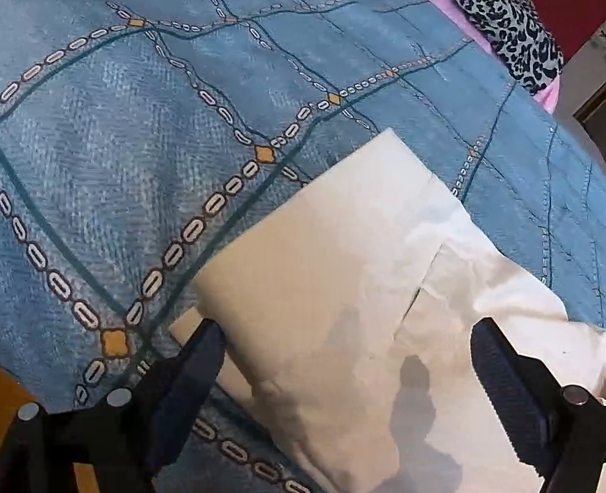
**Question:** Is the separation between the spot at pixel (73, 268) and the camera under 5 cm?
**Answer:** no

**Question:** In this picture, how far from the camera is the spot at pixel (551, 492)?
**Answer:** 4.0 cm

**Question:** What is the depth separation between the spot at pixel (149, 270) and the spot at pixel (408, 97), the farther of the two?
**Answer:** 20.7 cm

